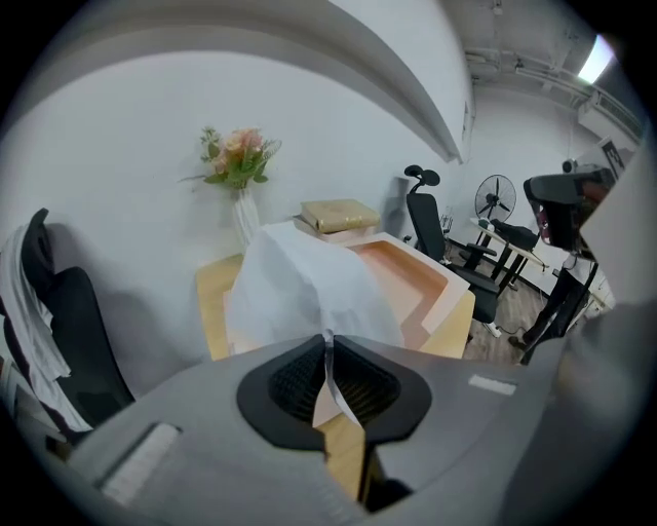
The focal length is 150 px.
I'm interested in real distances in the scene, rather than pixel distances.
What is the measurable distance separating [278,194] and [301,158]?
0.479 ft

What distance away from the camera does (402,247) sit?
0.457 metres

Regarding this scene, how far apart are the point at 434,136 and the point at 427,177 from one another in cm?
77.4

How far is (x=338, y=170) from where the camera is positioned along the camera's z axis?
1.921 ft

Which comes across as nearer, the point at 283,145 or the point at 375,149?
the point at 283,145

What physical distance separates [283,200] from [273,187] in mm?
59

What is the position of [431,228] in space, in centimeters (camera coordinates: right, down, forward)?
(71.3, -22.7, 95.3)

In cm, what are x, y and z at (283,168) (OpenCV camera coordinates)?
(-14.5, -29.5, 44.2)

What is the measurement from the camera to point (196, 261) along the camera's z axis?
0.379 metres

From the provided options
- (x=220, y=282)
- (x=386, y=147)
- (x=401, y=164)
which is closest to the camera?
(x=220, y=282)

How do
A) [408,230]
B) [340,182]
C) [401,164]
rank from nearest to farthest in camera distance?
[340,182] → [401,164] → [408,230]

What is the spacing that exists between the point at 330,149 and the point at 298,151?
0.142 m

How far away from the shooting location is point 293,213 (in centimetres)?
54.5

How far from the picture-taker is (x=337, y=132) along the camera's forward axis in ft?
1.609

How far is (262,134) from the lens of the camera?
1.128ft

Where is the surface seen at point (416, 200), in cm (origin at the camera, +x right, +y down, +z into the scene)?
(54.7, -38.0, 86.5)

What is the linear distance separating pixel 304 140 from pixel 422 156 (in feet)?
3.857

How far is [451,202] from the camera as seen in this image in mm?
2383

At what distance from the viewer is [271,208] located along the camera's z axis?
1.575 feet

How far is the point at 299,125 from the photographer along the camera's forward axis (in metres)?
0.395

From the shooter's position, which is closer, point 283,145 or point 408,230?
point 283,145

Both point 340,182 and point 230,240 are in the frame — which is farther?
point 340,182

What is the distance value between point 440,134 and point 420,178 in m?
0.774
